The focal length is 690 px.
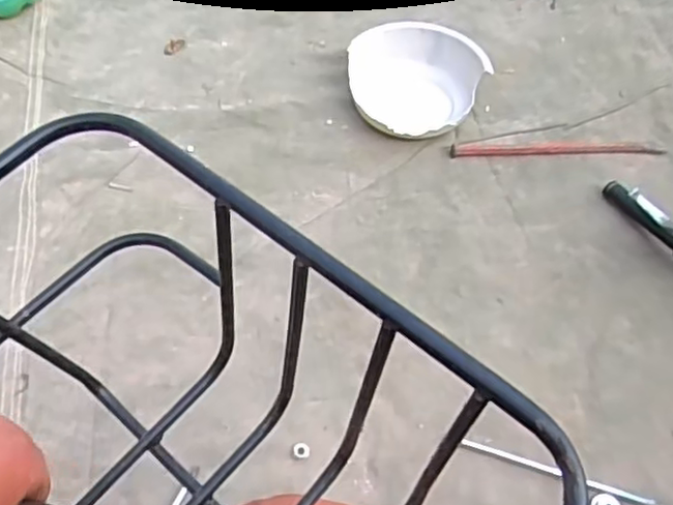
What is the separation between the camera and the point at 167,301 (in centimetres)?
78.2

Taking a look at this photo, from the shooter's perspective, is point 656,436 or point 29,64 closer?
point 656,436

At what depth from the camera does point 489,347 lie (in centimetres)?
76.2

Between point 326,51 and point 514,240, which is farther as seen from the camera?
point 326,51

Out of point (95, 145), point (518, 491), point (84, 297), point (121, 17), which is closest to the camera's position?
point (518, 491)

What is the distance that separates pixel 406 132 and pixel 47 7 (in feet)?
1.901

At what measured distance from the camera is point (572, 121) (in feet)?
3.042

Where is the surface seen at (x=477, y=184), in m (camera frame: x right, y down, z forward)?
(0.180, -0.086, 0.874)

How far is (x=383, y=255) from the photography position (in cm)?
80.4

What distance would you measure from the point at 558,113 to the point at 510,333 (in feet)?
1.132

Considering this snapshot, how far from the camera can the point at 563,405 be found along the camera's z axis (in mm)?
708

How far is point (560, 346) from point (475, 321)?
0.094 metres

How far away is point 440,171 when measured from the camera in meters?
0.884

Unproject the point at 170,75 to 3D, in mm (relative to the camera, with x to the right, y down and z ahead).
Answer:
(-232, -248, 959)

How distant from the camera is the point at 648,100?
3.142 feet

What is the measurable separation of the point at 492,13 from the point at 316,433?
0.693 m

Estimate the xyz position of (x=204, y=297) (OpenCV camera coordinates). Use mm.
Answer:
(-150, 51, 780)

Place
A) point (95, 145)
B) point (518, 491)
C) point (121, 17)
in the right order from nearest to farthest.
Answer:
point (518, 491)
point (95, 145)
point (121, 17)

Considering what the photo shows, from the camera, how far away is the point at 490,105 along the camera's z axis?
3.107 ft

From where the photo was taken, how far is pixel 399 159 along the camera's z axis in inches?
34.83

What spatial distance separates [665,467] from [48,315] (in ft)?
2.231

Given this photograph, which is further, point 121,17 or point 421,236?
point 121,17

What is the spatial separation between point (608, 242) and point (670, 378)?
0.176 meters
